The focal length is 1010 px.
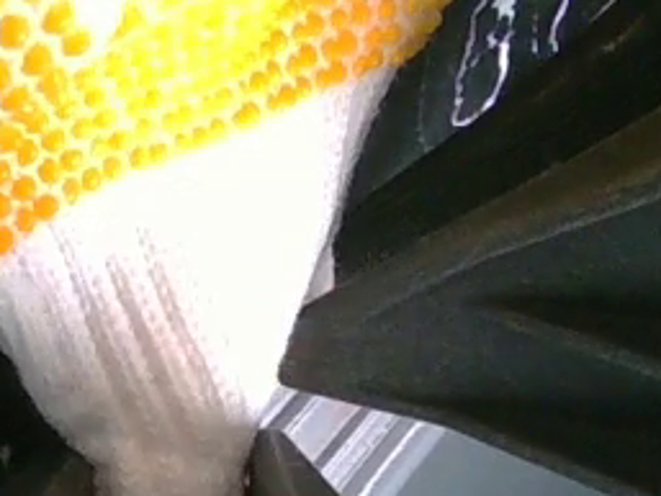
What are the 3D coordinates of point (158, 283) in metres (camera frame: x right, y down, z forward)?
(-0.021, 0.004, 0.121)

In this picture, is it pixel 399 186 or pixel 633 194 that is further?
pixel 399 186

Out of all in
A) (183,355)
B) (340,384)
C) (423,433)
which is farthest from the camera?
(423,433)

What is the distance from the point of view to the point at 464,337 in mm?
155

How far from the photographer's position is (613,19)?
156mm

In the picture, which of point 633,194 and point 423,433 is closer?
point 633,194

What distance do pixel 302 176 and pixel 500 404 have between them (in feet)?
0.17

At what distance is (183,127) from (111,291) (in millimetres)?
21

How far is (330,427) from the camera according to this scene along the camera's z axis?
23.1 centimetres

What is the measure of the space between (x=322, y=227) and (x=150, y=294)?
0.124 feet

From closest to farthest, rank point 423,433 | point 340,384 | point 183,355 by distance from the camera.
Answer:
point 183,355 < point 340,384 < point 423,433

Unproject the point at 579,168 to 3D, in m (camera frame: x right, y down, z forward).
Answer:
(0.031, -0.010, 0.137)

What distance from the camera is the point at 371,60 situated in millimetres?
142

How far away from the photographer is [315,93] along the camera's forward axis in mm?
134

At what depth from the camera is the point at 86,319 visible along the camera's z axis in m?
0.12

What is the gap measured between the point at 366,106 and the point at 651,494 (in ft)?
0.23

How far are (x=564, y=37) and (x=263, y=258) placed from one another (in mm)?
150

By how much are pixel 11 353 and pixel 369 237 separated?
6.5cm

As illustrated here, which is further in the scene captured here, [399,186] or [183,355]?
[399,186]

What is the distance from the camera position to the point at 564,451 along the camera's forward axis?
156 millimetres

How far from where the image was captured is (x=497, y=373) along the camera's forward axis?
15.8 cm

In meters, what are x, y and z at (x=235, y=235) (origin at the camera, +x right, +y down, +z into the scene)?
(-0.012, -0.002, 0.129)

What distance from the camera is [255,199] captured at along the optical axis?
130 millimetres
